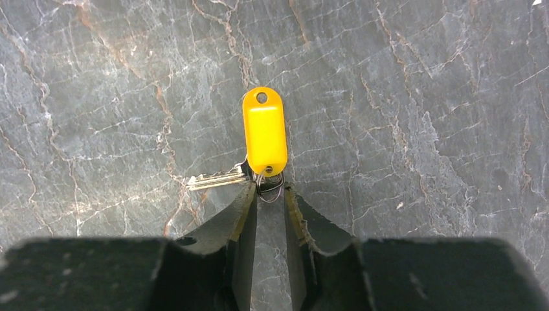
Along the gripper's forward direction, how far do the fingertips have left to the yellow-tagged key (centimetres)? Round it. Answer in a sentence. Along where the gripper points, the separation between its tips and the yellow-tagged key is 2 centimeters.
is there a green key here No
